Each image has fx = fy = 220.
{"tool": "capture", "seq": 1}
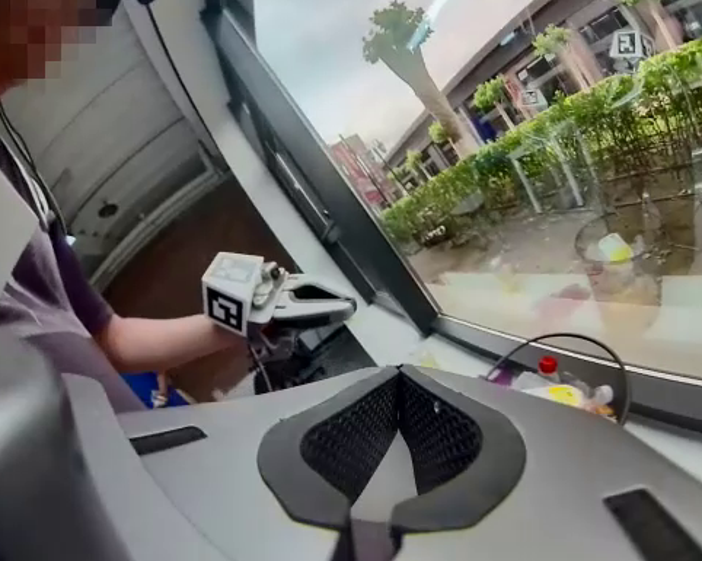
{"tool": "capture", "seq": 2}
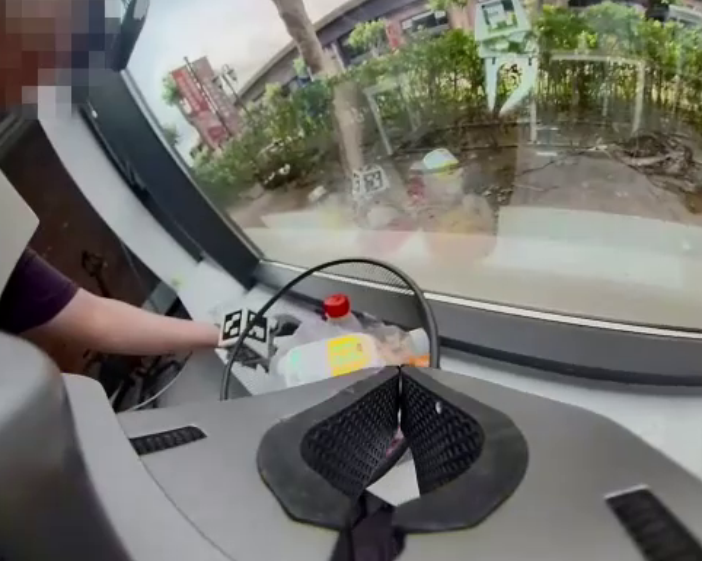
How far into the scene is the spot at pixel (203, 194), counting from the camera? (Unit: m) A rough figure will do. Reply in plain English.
Looks like 0.61 m.
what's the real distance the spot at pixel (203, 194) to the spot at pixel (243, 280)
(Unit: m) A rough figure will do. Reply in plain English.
Approximately 0.32 m.
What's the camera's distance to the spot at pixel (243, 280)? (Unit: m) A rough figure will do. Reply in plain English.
Roughly 0.78 m from the viewpoint.
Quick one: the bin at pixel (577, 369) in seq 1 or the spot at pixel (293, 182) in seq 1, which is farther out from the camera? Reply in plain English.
The spot at pixel (293, 182) in seq 1 is deeper.
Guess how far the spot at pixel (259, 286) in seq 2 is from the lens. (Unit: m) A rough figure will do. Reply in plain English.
I'd say 0.80 m.
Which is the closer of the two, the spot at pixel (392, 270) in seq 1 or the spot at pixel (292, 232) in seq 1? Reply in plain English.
The spot at pixel (392, 270) in seq 1, I think.
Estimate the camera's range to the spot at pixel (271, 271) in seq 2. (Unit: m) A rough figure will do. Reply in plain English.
Close to 0.74 m.
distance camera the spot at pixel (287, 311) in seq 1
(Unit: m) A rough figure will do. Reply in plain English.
0.29 m, roughly.
